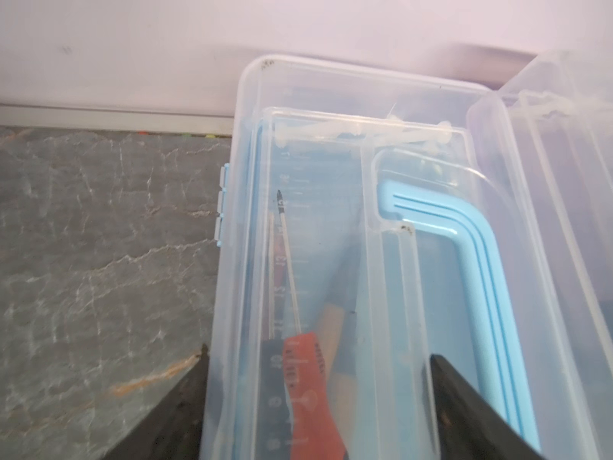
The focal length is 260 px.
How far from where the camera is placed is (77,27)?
18.9cm

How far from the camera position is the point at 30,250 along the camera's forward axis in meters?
0.20

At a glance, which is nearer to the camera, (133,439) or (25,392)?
(133,439)

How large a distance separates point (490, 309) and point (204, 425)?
109 mm

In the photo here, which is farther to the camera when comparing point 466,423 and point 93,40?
point 93,40

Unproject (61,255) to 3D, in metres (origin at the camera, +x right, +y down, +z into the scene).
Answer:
(-0.187, 0.018, 0.201)

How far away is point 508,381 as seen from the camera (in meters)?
0.09

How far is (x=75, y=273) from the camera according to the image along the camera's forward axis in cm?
19.9

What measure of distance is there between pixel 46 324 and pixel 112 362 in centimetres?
5.3

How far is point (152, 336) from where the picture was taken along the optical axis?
193 millimetres

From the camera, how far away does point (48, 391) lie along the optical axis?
0.580 feet

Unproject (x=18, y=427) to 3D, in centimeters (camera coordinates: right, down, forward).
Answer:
(-18.3, 11.8, 17.0)

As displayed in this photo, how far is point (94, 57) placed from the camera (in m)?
0.21

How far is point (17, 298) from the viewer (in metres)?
0.19

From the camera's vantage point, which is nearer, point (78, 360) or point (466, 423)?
point (466, 423)

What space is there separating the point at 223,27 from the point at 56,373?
25.8 cm

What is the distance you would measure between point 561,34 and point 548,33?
0.01 meters

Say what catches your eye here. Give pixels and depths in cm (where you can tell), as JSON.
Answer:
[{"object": "blue handle", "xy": [473, 278], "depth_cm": 10.1}, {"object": "red-handled screwdriver", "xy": [308, 393]}]
